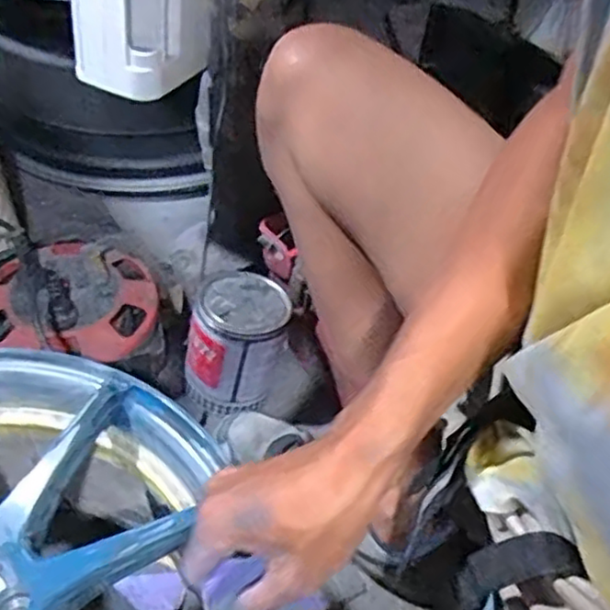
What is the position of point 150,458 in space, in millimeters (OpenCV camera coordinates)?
(-124, 123, 534)

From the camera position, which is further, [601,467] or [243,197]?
[243,197]

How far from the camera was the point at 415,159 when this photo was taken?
47.7cm

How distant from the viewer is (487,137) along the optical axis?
0.47 metres

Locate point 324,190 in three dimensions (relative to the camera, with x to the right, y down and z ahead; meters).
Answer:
(0.013, -0.083, 0.513)

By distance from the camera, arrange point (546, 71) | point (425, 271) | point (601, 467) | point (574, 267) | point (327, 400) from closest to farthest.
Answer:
point (601, 467), point (574, 267), point (425, 271), point (546, 71), point (327, 400)

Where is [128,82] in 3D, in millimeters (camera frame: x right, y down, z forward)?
(-165, -206, 638)

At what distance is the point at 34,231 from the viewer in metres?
0.99

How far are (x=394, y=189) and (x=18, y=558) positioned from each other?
0.35 metres

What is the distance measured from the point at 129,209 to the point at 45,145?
15.9 cm

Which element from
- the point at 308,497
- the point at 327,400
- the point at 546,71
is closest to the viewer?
the point at 308,497

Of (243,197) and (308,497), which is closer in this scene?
(308,497)

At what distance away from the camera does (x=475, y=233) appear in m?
0.39

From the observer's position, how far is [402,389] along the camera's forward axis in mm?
369

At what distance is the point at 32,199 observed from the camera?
0.98 metres

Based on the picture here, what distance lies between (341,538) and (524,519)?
3.85 inches

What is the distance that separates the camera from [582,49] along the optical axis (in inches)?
11.93

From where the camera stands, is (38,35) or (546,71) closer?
(546,71)

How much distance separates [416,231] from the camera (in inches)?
19.12

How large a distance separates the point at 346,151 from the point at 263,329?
0.26 meters

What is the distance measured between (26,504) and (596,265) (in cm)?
39.3

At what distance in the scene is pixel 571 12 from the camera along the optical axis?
109.7cm

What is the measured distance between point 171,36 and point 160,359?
33.3 cm
